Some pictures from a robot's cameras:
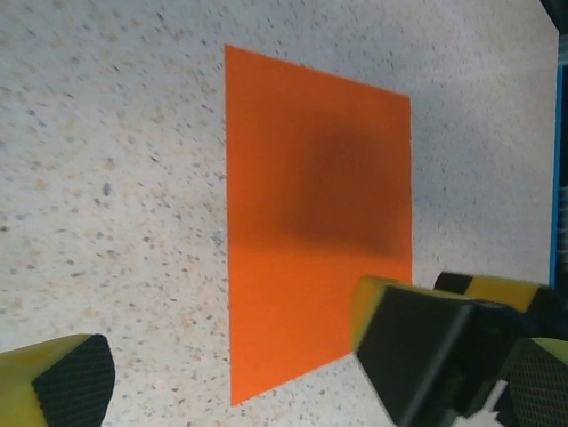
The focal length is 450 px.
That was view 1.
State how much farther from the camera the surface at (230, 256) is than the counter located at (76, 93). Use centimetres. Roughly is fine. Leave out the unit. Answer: 6
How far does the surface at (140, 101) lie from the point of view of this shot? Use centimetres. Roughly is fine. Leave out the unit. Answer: 21
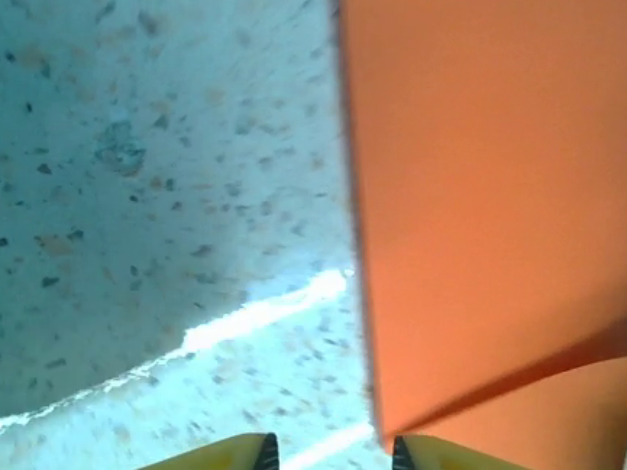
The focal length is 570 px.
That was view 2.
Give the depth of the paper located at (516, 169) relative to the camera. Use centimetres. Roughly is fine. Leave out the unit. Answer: 13
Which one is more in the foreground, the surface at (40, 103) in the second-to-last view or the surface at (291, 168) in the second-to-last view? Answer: surface at (40, 103) in the second-to-last view
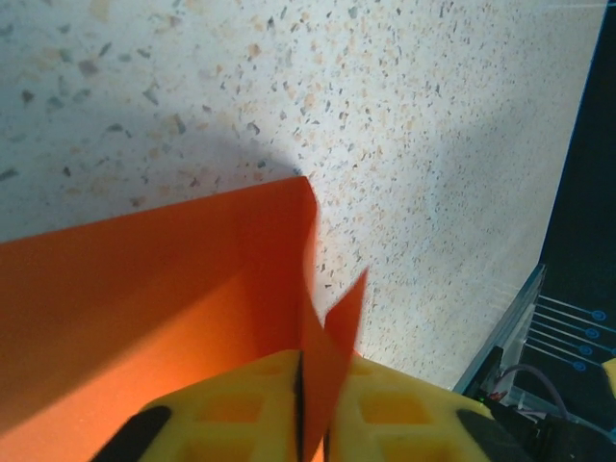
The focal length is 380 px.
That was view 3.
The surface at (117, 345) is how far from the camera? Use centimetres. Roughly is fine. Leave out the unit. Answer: 9
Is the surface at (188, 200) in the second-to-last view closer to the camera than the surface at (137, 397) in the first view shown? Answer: Yes
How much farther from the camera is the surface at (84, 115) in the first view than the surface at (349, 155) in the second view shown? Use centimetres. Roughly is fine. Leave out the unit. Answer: 8
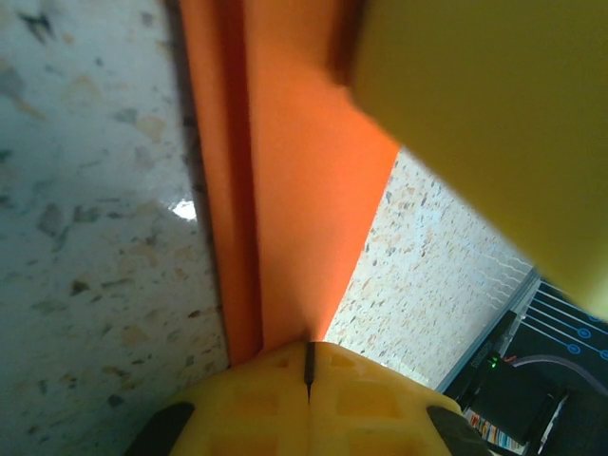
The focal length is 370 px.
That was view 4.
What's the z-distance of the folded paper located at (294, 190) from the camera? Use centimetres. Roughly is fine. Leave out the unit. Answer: 6
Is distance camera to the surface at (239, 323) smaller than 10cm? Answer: Yes
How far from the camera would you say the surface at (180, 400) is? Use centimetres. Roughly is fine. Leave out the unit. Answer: 6
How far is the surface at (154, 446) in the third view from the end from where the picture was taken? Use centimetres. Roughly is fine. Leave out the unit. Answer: 11
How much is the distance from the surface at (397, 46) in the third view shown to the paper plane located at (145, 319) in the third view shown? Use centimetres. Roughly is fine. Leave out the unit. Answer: 13
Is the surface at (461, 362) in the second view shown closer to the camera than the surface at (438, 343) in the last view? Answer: Yes
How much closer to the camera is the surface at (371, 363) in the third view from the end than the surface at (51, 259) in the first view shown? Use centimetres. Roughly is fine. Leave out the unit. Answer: 5
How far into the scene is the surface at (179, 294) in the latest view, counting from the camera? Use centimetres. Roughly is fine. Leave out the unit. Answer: 6
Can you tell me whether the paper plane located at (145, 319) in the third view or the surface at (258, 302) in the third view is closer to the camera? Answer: paper plane located at (145, 319) in the third view
